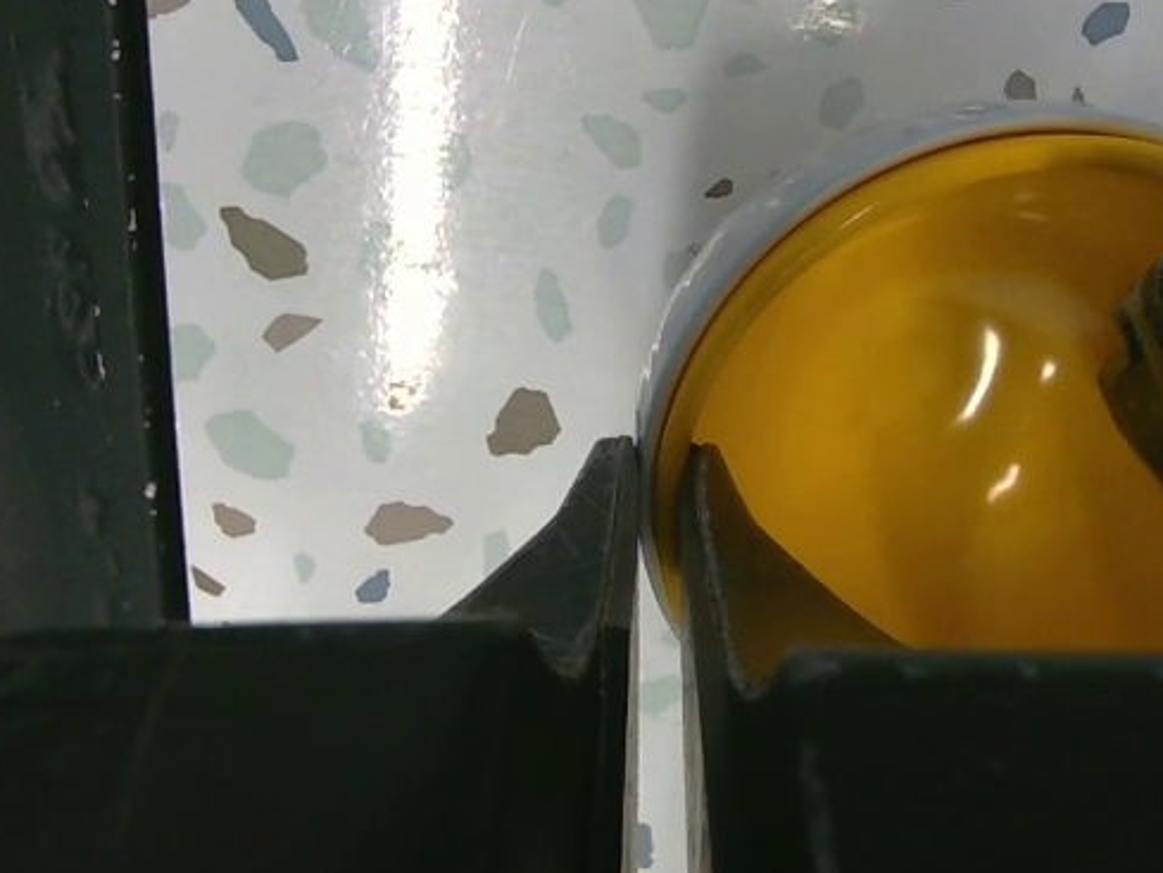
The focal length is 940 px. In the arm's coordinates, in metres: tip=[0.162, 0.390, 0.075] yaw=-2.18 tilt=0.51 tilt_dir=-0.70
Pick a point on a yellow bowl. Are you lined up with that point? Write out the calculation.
Yellow bowl: pixel (893, 341)
Spot straight below the gripper: (649, 325)
Offset right in the picture: about 0.045 m
Offset up in the picture: about 0.009 m
Picture right, in the arm's axes = (cos(yaw), sin(yaw)) = (cos(-2.18), sin(-2.18)) = (-0.572, -0.820)
Picture up, in the arm's axes = (-sin(yaw), cos(yaw)) = (0.820, -0.572)
Move = offset right * picture right + offset up * picture up = 0.045 * (-0.572, -0.820) + 0.009 * (0.820, -0.572) = (-0.018, -0.042) m
New position = tip + move = (0.162, 0.390) + (-0.018, -0.042) = (0.144, 0.348) m
Length of the move = sqrt((-0.018)^2 + (-0.042)^2) = 0.046 m
Lined up (within 0.02 m)? 0.046 >= 0.02, so no
